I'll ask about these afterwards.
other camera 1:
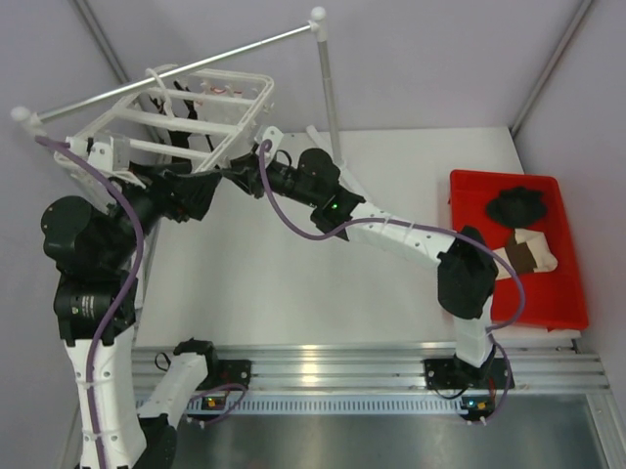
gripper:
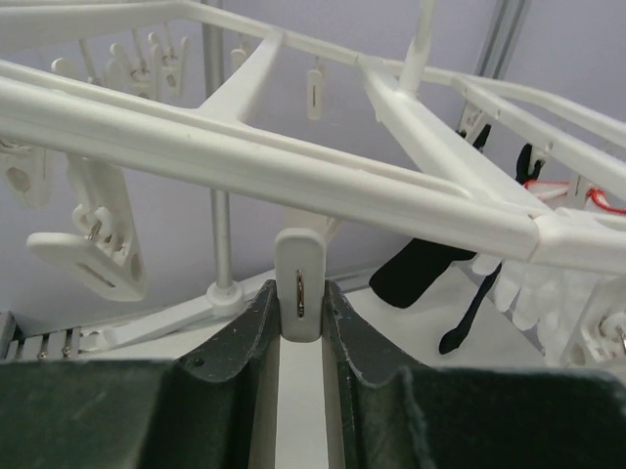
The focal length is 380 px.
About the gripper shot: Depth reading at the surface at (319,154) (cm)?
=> Roughly 9.8 cm
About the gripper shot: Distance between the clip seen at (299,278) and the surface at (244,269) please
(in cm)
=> Roughly 54.7 cm
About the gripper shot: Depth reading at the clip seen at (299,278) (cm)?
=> Roughly 11.0 cm
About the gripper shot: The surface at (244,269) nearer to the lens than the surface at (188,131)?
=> No
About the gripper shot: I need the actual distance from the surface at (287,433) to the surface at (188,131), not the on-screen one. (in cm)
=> Roughly 44.4 cm
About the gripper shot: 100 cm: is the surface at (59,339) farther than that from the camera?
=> No
